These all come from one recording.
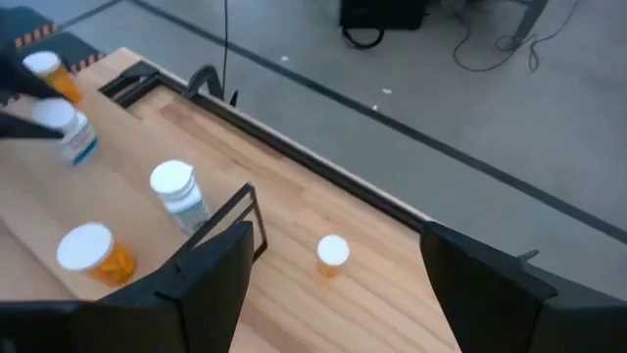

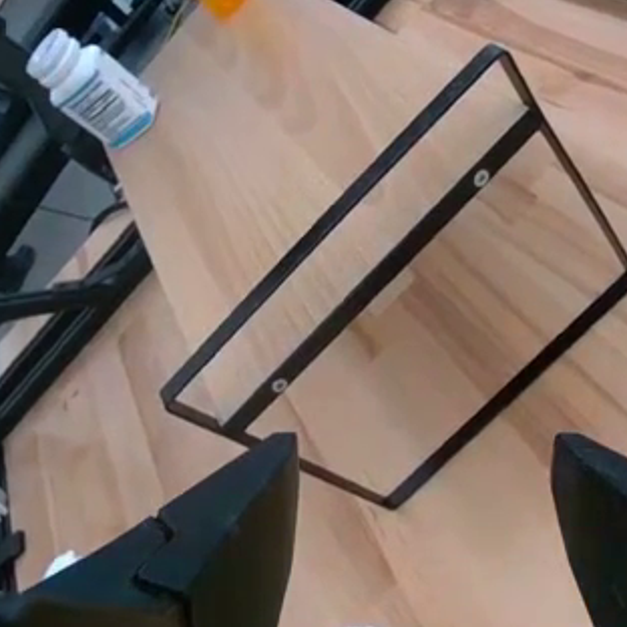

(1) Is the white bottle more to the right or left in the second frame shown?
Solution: Left.
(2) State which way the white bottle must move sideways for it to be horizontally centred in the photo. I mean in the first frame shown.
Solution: Right.
